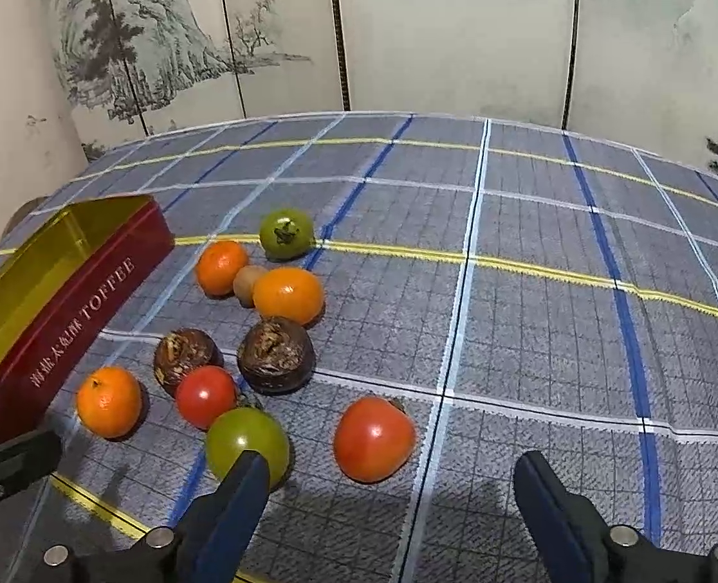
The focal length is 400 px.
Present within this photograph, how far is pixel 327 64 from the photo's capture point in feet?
2.772

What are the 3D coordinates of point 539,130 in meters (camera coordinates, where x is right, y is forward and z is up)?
(0.235, 0.464, 0.227)

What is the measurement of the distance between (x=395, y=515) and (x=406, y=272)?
15.3 centimetres

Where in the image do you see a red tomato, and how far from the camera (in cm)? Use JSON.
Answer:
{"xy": [375, 439], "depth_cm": 14.0}

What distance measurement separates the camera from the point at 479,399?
0.176 metres

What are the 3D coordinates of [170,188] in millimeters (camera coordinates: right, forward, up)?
(-228, 432, 132)

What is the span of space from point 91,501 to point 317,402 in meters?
0.138

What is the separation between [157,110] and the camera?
1.258 m

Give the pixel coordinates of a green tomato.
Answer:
(248, 445)

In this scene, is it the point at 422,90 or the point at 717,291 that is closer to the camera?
the point at 717,291

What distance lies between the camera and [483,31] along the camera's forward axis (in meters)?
0.661

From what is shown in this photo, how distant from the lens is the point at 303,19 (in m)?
0.798

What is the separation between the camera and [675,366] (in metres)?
0.171

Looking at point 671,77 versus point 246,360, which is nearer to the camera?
point 246,360

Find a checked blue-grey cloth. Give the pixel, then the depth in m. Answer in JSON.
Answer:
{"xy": [555, 333], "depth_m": 0.201}

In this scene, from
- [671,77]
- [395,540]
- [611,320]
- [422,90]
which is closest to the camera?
[395,540]

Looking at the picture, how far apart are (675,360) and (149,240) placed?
0.381 meters

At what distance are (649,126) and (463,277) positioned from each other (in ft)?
2.379

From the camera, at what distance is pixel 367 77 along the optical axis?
816 mm

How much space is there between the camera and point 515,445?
0.507 ft
